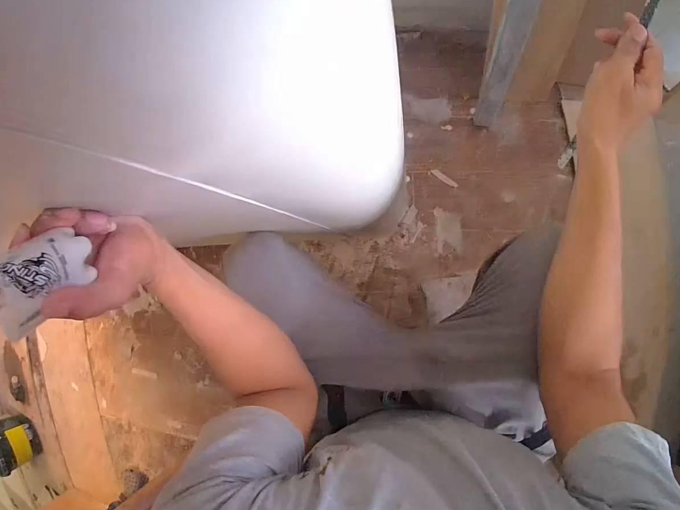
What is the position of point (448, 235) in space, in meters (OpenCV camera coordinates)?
(0.264, -0.049, 0.831)

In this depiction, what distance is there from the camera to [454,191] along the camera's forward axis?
0.835 meters

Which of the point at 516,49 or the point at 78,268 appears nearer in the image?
the point at 78,268

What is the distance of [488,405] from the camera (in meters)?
0.417

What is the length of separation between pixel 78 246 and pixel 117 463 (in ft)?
4.601

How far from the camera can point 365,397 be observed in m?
0.495

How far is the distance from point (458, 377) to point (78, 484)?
185.1 cm

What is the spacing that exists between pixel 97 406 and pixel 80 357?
0.700 feet

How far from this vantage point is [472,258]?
0.812 m

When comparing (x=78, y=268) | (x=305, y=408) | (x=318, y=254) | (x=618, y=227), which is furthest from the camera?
(x=318, y=254)

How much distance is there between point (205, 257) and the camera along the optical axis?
98.7 centimetres

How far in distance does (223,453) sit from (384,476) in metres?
0.144

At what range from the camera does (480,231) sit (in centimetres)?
81.0

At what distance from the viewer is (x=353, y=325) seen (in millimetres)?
446

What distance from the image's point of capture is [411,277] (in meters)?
0.854

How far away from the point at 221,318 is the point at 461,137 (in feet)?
2.484

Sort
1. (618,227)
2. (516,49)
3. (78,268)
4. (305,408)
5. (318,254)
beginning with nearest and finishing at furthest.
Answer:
1. (78,268)
2. (618,227)
3. (305,408)
4. (516,49)
5. (318,254)

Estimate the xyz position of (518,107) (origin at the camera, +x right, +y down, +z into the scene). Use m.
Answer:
(0.464, -0.388, 0.779)

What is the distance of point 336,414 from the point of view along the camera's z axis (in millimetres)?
482

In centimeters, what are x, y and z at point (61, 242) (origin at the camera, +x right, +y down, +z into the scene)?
(-18.8, -1.2, 18.5)

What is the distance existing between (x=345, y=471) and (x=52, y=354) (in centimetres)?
155.5

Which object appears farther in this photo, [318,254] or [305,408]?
[318,254]
